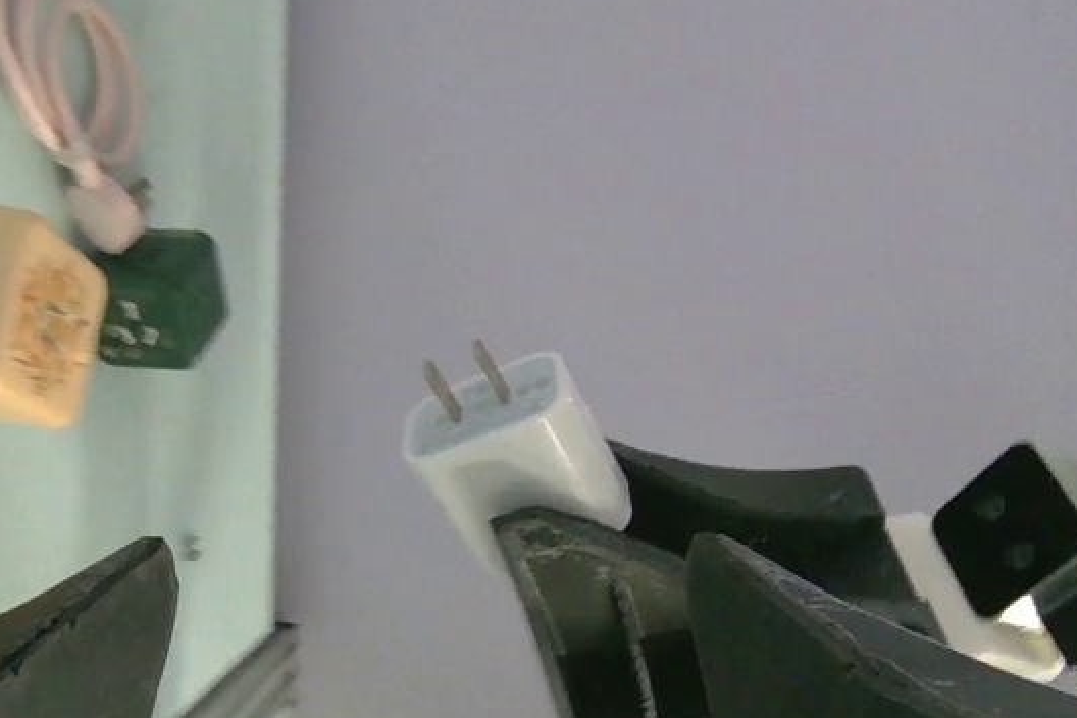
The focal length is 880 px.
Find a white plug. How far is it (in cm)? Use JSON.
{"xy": [506, 451], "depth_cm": 19.8}
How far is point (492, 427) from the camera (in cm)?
19.6
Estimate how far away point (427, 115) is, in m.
0.77
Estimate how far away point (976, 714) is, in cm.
7.4
